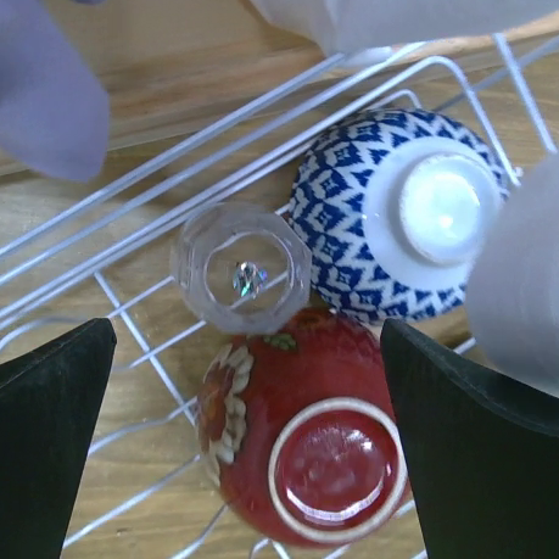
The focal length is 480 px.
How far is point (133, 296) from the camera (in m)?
0.259
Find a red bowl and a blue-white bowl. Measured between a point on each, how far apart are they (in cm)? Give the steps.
Red bowl: at (300, 440), depth ≈ 18.9 cm
Blue-white bowl: at (397, 196), depth ≈ 20.3 cm
Difference in the image plane ≈ 10.8 cm
Depth difference = 20.3 - 18.9 = 1.4 cm
Straight-line distance = √(difference in the image plane² + depth difference²) = √(10.8² + 1.4²) = 10.9 cm
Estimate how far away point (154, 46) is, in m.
0.243
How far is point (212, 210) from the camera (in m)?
0.179
